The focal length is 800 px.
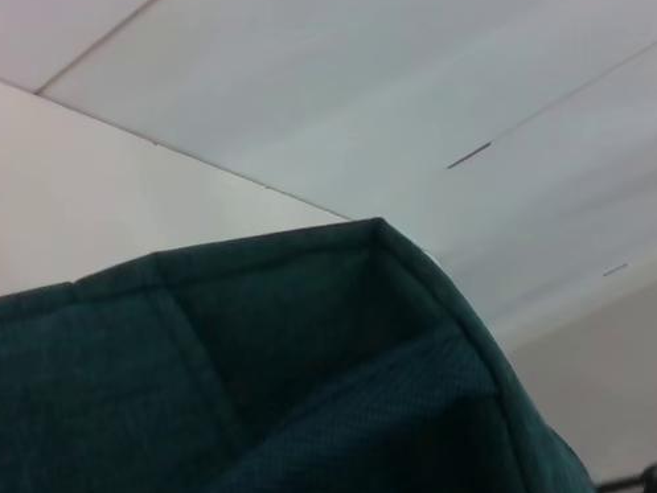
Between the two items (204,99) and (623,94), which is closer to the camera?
(204,99)

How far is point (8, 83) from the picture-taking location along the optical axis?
0.423m

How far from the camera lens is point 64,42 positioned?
16.05 inches

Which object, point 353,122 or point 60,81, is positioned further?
point 353,122

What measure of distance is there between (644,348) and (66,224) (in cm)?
150.1

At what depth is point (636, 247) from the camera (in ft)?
4.227

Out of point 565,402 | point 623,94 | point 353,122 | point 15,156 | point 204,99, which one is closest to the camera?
point 15,156

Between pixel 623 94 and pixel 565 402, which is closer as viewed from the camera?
pixel 623 94

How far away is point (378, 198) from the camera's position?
28.71 inches

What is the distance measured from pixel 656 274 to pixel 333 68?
1263mm

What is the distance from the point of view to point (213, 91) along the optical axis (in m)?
0.489

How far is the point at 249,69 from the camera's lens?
1.575 ft

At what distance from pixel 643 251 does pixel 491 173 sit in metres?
0.677

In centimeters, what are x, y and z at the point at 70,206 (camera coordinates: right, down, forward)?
(-13.5, -2.1, 42.6)

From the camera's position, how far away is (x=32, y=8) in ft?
1.246

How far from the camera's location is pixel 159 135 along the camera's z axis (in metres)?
0.514

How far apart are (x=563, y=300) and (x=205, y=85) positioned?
112.7 centimetres

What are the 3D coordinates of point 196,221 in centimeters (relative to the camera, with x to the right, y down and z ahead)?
(-8.6, -1.6, 52.7)

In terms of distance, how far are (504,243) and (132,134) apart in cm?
60.6

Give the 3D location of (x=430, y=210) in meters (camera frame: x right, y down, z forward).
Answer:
(0.102, -0.036, 0.804)

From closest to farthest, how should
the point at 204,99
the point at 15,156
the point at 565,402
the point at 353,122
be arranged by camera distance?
the point at 15,156, the point at 204,99, the point at 353,122, the point at 565,402

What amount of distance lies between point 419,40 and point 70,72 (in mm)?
215

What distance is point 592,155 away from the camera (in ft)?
2.717
